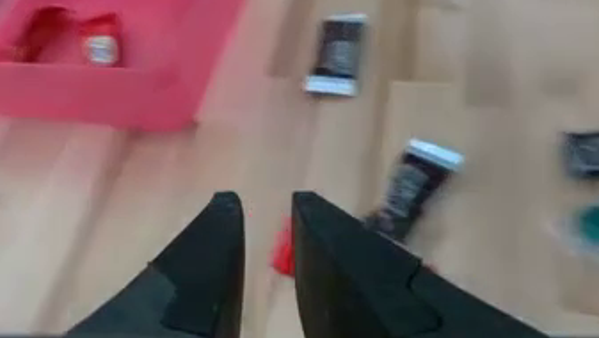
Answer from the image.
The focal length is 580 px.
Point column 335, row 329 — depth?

approximately 8.2 cm

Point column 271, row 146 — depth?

approximately 36.7 cm

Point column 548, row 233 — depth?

approximately 31.0 cm

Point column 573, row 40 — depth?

approximately 38.5 cm

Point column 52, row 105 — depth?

approximately 38.8 cm

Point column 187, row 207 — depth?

approximately 34.7 cm

